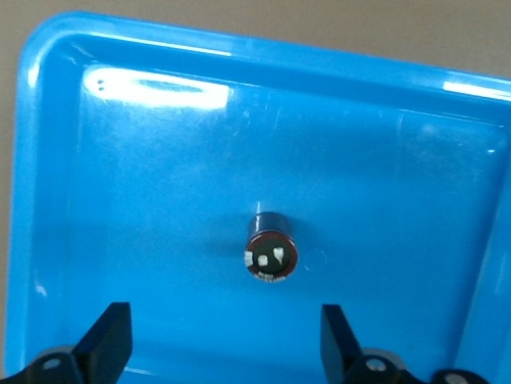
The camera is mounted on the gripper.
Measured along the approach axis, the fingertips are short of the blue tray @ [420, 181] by 4.1 in.
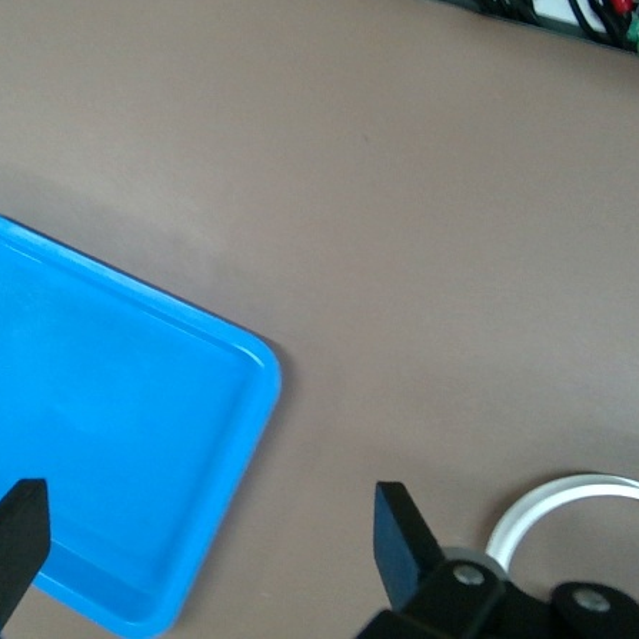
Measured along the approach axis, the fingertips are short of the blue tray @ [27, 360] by 12.6 in.
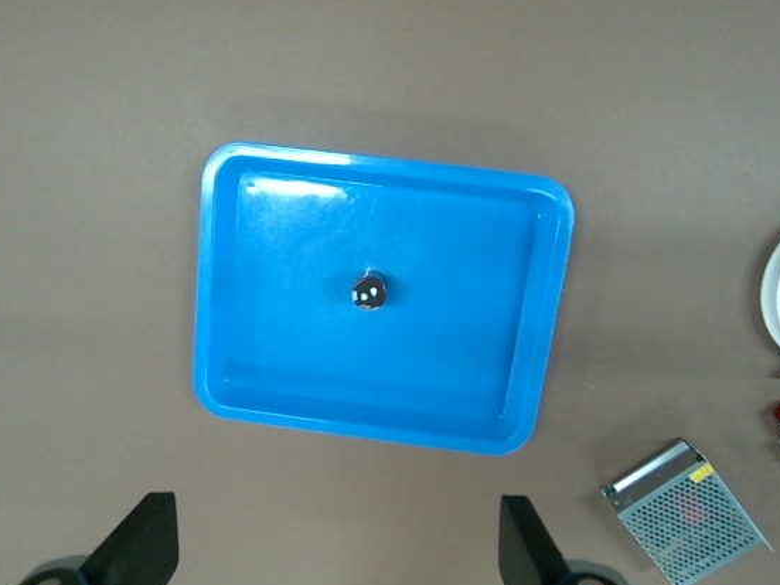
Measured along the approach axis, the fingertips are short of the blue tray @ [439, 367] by 15.1 in.
